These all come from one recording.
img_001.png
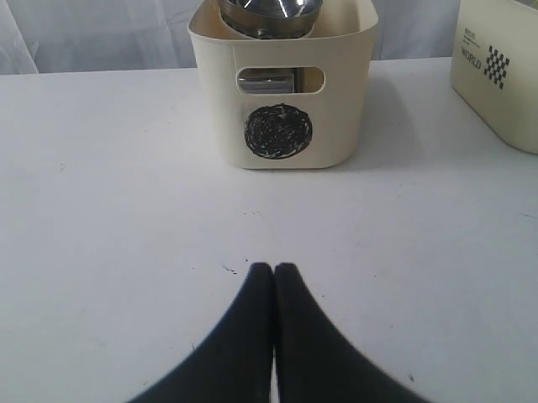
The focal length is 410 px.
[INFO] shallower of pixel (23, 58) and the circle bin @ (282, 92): the circle bin @ (282, 92)
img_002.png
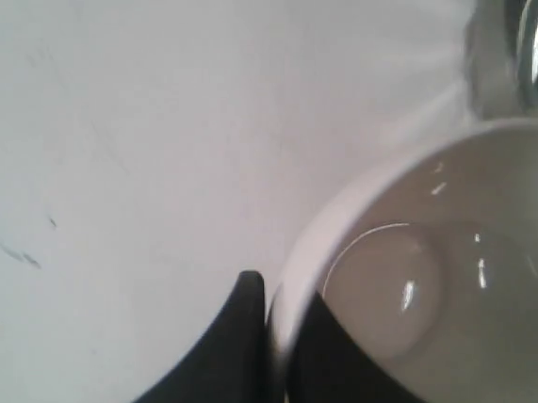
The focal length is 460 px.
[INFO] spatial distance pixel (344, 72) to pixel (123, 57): 9.3 centimetres
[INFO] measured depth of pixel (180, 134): 19.0 centimetres
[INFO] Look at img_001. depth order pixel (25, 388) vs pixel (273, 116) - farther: pixel (273, 116)
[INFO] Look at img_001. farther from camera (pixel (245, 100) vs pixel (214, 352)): pixel (245, 100)
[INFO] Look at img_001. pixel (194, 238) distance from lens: 36.1 centimetres
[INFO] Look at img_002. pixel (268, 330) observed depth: 9.4 centimetres
